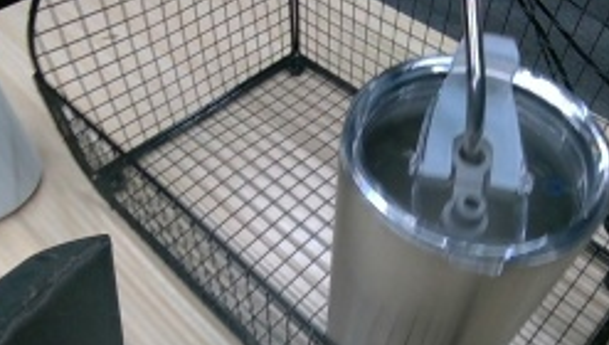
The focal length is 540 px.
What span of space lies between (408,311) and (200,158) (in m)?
0.257

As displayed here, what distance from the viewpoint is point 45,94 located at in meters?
0.317

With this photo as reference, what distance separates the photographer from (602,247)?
0.341 metres

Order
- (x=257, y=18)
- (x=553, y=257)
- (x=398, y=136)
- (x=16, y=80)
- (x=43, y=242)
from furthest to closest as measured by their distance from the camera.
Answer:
1. (x=257, y=18)
2. (x=16, y=80)
3. (x=43, y=242)
4. (x=398, y=136)
5. (x=553, y=257)

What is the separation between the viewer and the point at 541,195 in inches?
6.31

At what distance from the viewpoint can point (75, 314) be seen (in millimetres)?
72

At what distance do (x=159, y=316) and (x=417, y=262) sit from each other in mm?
213

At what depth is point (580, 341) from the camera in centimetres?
30.4

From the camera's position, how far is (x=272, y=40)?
19.47 inches

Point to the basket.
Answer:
(176, 33)

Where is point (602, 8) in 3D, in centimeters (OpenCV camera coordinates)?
(89.9, -49.3, 161.2)

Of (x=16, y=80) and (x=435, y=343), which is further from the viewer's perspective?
(x=16, y=80)

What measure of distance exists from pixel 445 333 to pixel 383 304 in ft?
0.076

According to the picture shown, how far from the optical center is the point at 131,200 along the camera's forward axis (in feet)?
1.220

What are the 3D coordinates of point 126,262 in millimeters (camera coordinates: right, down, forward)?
(-113, 58, 345)

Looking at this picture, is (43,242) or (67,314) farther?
(43,242)

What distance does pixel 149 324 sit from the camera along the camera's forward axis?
0.317m

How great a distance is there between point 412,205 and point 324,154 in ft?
0.825
